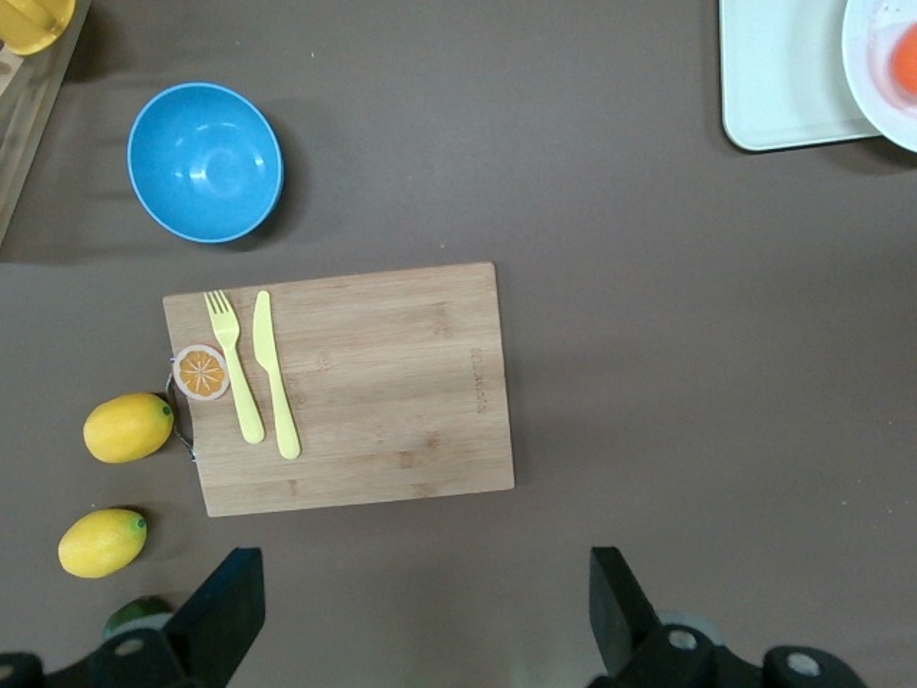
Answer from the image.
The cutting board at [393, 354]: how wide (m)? 0.321 m wide.
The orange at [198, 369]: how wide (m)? 0.054 m wide.
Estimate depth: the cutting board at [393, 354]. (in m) Roughly 0.557 m.
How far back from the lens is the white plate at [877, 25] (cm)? Roughly 51.7 cm from the viewpoint.
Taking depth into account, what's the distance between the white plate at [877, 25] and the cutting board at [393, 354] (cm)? Approximately 55.3 cm.
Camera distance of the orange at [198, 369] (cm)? Estimated at 55.3 cm.
